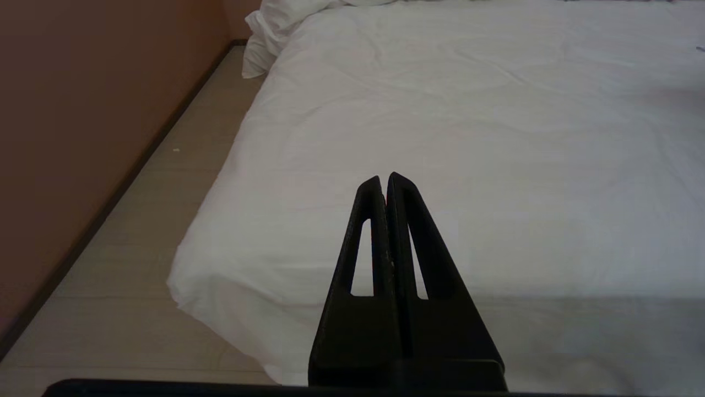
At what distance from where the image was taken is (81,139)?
1.190 metres

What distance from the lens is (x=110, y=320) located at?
1.001m

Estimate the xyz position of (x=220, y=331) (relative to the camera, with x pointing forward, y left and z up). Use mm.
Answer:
(528, 197, -191)

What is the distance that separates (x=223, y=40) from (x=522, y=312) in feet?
8.156

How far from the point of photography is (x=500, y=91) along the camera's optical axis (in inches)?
27.78

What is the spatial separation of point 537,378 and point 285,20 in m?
1.097

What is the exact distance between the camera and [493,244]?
43.5 cm

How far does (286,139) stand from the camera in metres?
0.592

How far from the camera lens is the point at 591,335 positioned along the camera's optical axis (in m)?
0.433

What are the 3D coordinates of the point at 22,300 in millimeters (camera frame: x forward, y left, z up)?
(990, 929, -275)

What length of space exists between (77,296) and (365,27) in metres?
1.158

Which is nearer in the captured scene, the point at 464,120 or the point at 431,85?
the point at 464,120

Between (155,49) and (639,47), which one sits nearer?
(639,47)

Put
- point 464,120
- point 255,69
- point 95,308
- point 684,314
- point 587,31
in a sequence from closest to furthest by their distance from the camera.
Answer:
1. point 684,314
2. point 464,120
3. point 587,31
4. point 95,308
5. point 255,69

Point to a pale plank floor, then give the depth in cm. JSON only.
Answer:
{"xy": [126, 221], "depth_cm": 127.5}

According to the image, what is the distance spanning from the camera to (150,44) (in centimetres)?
156.8

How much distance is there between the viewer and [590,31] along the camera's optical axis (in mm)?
948

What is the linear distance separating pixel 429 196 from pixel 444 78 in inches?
14.85
